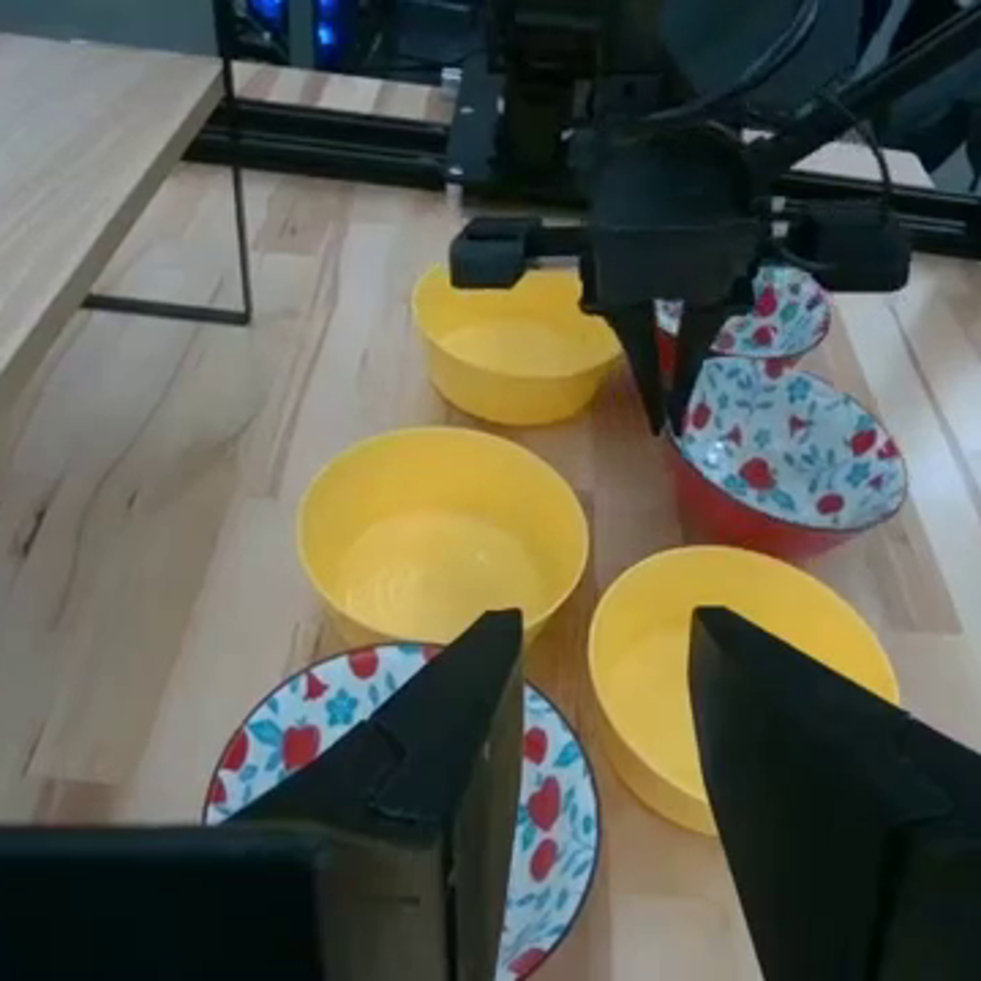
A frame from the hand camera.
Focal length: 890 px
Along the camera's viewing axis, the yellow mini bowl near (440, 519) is 42 cm out.
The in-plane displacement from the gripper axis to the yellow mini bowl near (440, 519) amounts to 6 cm left and 10 cm down.
